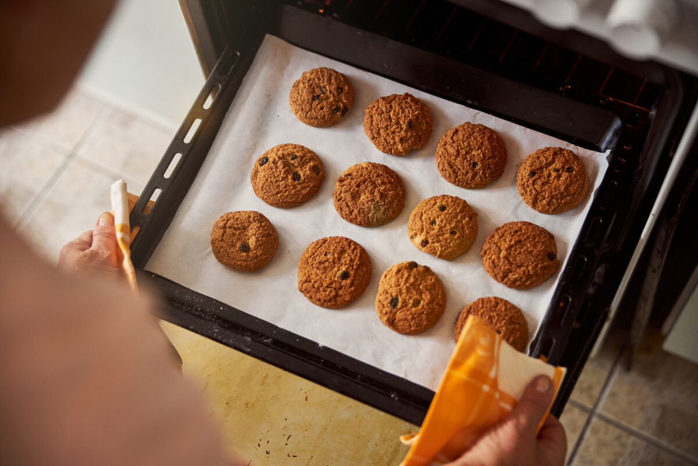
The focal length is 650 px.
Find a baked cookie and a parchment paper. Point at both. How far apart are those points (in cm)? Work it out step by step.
Baked cookie: at (334, 272), depth: about 61.3 cm
Parchment paper: at (320, 217), depth: about 65.4 cm
Gap in the image plane: about 5.4 cm
Depth gap = 65.4 - 61.3 = 4.1 cm
Distance = sqrt(gap in the image plane^2 + depth gap^2) = sqrt(5.4^2 + 4.1^2) = 6.8 cm
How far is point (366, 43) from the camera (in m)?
0.65
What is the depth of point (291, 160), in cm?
65.2
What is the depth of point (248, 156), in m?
0.67
